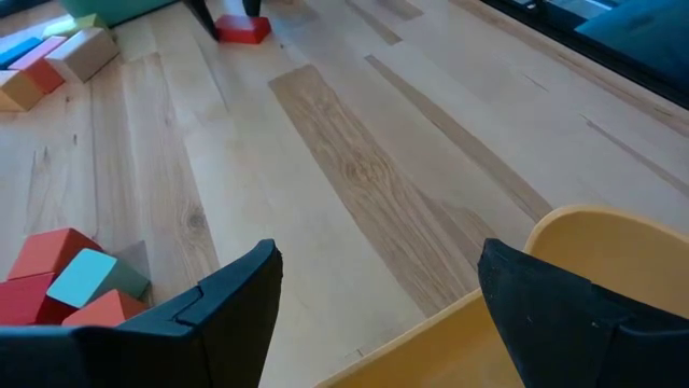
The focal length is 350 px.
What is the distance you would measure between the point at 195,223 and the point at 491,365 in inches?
7.95

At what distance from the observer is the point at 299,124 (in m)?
0.29

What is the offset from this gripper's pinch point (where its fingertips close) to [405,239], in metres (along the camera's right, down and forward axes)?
(0.025, 0.007, 0.103)

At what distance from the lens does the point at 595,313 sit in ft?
0.20

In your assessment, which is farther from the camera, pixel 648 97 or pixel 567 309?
pixel 648 97

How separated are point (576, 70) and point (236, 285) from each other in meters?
0.32

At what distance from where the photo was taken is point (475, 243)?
204 millimetres

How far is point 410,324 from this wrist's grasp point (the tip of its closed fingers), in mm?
92

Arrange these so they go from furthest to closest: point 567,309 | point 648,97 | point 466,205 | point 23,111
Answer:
point 23,111
point 648,97
point 466,205
point 567,309

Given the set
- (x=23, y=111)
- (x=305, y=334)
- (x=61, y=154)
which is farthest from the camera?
(x=23, y=111)

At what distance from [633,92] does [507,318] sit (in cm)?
26.2

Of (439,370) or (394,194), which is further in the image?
(394,194)

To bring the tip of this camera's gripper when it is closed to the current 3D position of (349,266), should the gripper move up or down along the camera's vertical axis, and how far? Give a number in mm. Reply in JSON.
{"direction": "down", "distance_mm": 23}

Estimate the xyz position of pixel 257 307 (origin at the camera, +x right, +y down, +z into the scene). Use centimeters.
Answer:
(-2.1, 2.6, 8.3)

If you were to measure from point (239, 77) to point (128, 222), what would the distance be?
17.2cm

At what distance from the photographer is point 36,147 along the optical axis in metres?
0.33

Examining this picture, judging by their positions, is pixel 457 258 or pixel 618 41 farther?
pixel 618 41

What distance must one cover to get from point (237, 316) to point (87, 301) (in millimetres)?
164

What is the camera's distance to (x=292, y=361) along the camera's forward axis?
181 mm

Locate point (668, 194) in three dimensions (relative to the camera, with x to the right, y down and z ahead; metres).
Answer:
(0.190, -0.001, 0.205)

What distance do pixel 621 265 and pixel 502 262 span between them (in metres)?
0.06

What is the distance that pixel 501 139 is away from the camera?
247 mm

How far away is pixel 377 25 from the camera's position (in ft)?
1.19

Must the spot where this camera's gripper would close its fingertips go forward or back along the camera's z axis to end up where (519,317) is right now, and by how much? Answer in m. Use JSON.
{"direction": "back", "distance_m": 0.025}

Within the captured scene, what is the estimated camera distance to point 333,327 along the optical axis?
0.19 m

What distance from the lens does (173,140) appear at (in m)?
0.30

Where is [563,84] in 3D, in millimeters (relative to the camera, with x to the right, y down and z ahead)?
(169, -88, 271)
